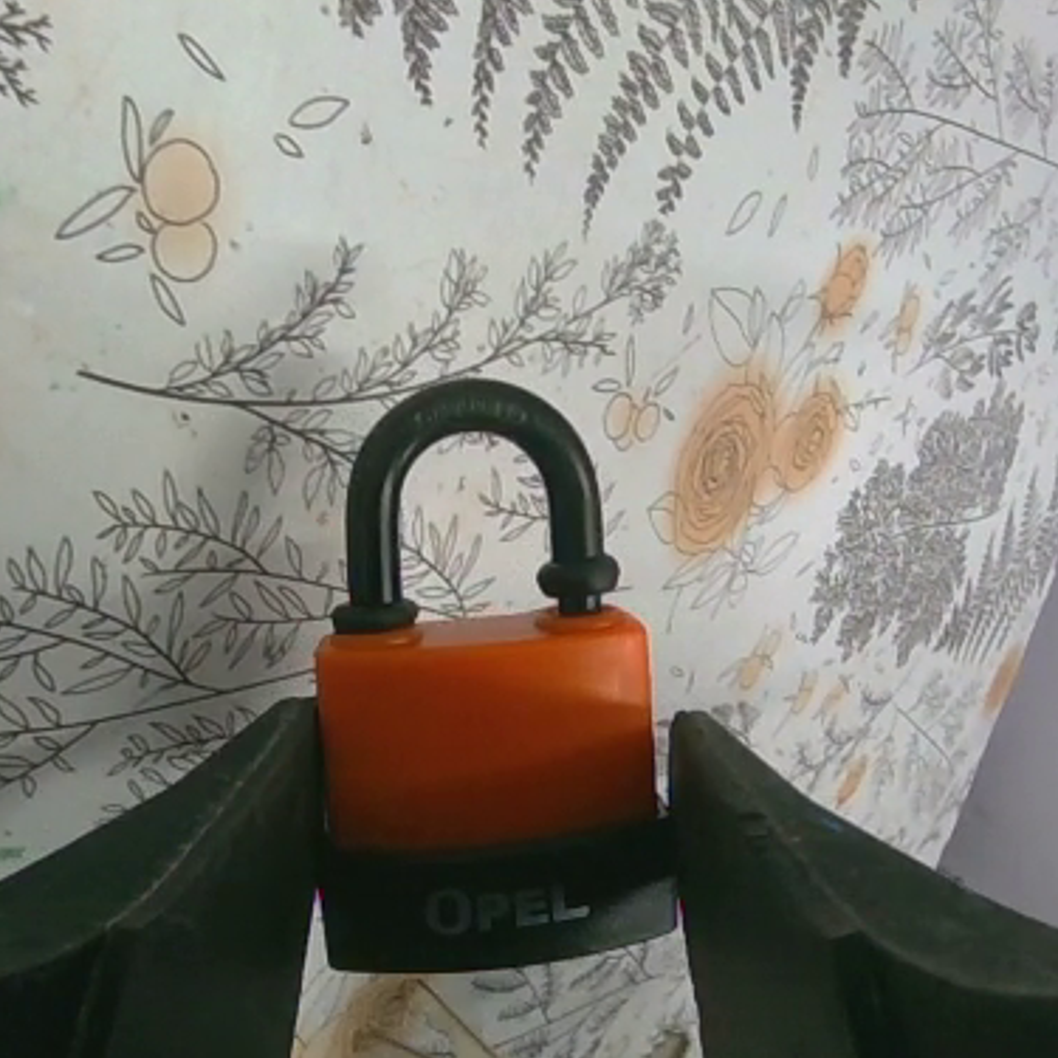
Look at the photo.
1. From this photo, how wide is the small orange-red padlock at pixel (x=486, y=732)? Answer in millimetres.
41mm
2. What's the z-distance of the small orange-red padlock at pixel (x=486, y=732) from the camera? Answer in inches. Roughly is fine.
5in
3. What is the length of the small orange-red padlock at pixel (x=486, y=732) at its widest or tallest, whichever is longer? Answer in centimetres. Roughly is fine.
7cm
